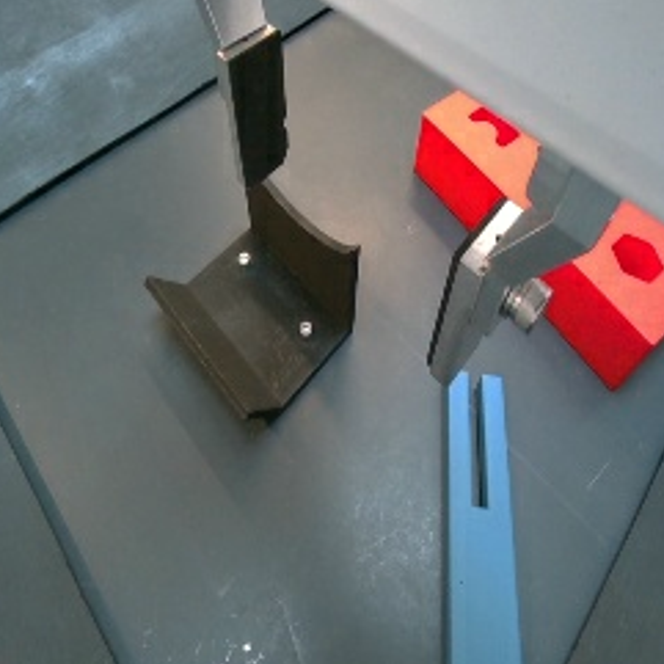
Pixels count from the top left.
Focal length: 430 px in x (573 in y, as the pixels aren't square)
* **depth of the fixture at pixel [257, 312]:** 34.3 centimetres
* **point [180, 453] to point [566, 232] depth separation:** 20.9 centimetres
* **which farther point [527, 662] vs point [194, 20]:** point [194, 20]
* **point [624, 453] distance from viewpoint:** 30.7 centimetres
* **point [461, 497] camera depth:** 27.7 centimetres
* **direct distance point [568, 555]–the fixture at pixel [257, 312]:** 25.2 centimetres
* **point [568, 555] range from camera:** 27.6 centimetres
